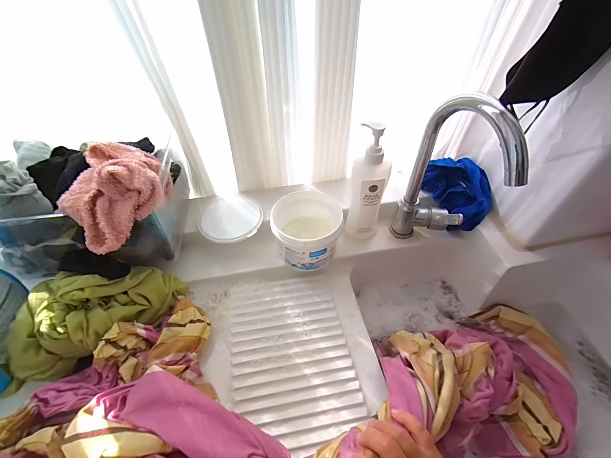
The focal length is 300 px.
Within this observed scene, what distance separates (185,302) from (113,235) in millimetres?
164

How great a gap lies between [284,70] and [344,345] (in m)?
0.452

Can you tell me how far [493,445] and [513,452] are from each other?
0.087 ft

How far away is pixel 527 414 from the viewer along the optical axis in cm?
50.2

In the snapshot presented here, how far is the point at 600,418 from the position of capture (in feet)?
1.669

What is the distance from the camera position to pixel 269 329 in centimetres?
51.2

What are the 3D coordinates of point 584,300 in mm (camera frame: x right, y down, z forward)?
(551, 142, 593)

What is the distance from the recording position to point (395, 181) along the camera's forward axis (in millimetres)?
740

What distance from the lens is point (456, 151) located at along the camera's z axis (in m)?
0.696

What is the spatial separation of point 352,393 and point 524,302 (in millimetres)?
507

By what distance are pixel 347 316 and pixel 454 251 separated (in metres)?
0.306

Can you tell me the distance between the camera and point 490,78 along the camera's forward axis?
1.887ft

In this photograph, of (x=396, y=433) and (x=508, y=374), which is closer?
(x=396, y=433)

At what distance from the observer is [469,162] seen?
642 mm

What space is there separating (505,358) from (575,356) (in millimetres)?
207

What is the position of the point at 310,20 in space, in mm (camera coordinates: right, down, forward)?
(8, -306, 442)

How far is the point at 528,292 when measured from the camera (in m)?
0.680

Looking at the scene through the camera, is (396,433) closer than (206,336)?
Yes

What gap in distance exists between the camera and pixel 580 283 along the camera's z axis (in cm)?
59.6

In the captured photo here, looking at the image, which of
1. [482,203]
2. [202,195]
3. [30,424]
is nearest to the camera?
[30,424]

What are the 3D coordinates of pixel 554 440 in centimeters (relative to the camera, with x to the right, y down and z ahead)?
(38.5, 32.8, 46.6)

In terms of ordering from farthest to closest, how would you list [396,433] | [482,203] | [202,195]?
1. [202,195]
2. [482,203]
3. [396,433]

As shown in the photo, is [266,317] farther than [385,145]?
No
